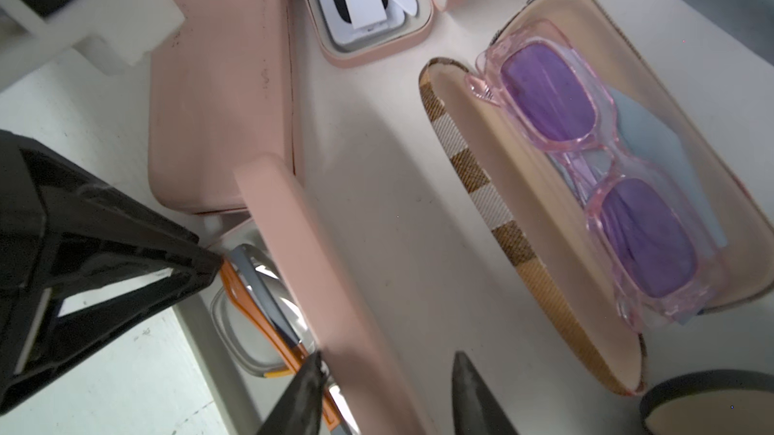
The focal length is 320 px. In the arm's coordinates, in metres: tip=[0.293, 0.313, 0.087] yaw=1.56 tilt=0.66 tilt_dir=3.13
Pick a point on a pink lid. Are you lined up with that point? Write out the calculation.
Pink lid: at (342, 301)
Going straight down, the gripper lands at: (381, 372)
Offset right in the picture ≈ -0.011 m
Offset up in the picture ≈ 0.020 m
Picture right, in the arm's axes = (cos(yaw), sin(yaw)) = (cos(1.56), sin(1.56)) = (0.011, 1.000)
Picture up, in the arm's axes = (-sin(yaw), cos(yaw)) = (-1.000, 0.011)
Move = offset right · picture right + offset up · picture up = -0.011 · (0.011, 1.000) + 0.020 · (-1.000, 0.011) = (-0.020, -0.011) m
Goal = tip + move = (0.293, 0.313) + (-0.020, -0.011) = (0.273, 0.302) m
Distance to move = √((-0.020)² + (-0.011)²) = 0.023 m
Lined up (within 0.02 m)? 0.023 ≥ 0.02, so no
